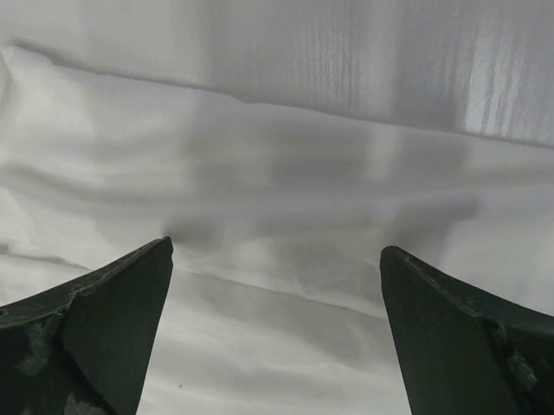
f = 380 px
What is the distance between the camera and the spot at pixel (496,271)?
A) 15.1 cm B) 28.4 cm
A) 15.1 cm
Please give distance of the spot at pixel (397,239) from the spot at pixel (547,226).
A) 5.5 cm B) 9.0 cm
A) 5.5 cm
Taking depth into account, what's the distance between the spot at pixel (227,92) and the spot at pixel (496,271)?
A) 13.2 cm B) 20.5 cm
A) 13.2 cm
